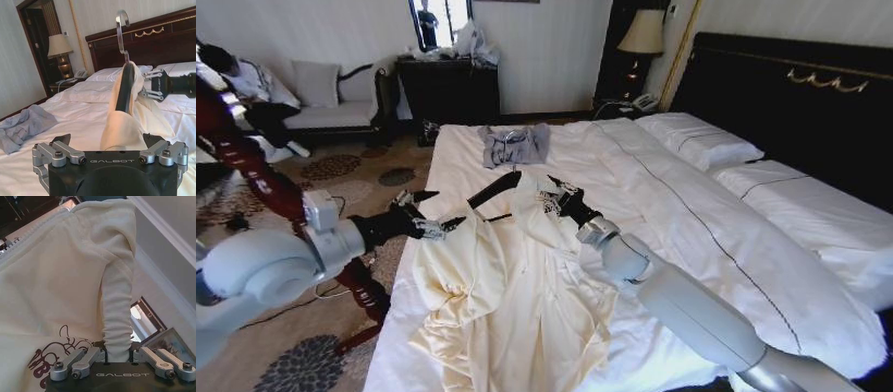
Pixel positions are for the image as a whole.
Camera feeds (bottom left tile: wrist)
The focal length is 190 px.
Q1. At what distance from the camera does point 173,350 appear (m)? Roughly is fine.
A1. 3.2 m.

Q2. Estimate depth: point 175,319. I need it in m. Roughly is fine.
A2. 3.4 m.

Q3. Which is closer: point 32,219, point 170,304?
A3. Point 170,304.

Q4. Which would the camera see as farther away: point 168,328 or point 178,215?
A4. Point 168,328.

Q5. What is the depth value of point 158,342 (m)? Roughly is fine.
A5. 3.3 m.

